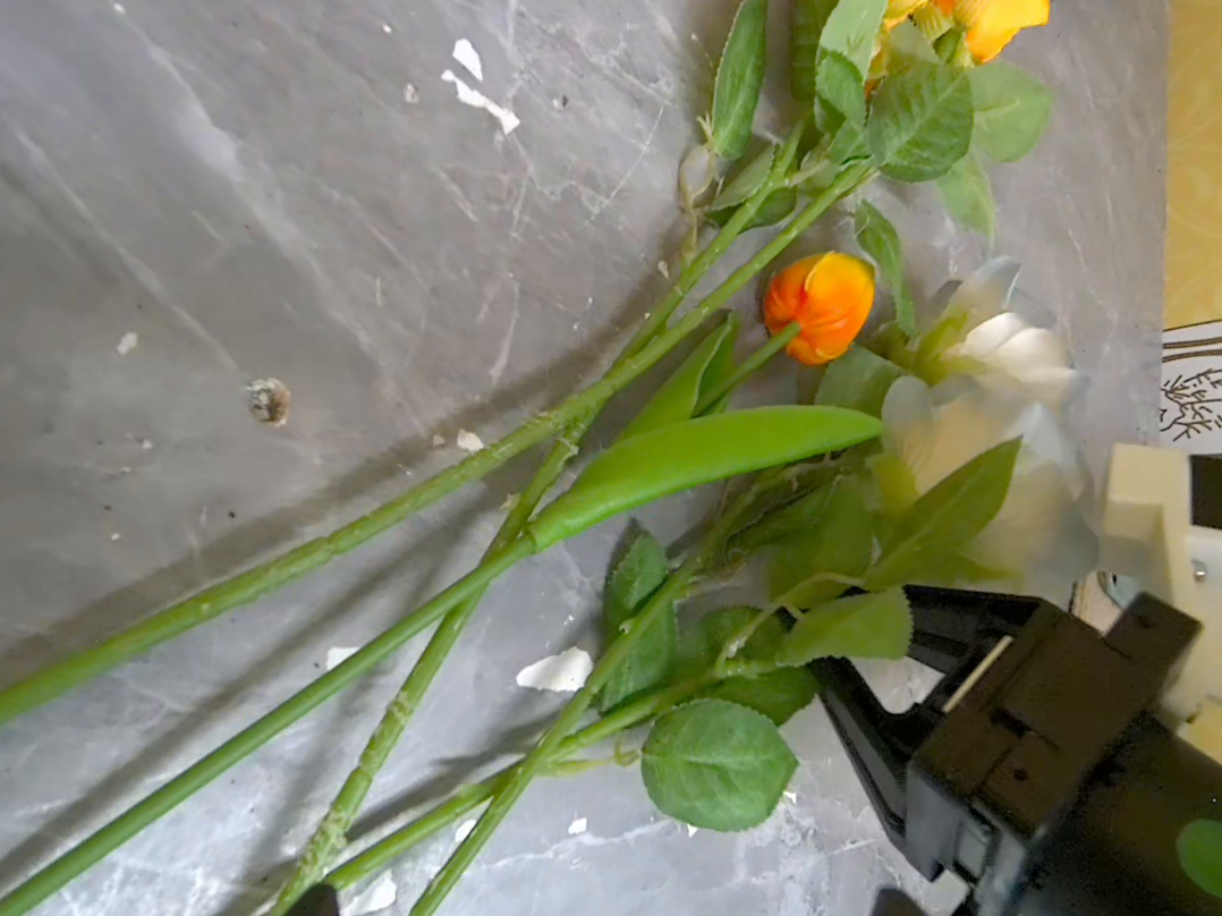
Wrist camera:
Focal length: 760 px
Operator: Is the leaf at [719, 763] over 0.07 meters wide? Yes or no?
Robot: no
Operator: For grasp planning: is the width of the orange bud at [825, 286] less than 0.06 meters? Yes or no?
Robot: yes
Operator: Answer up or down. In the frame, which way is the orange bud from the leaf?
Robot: up
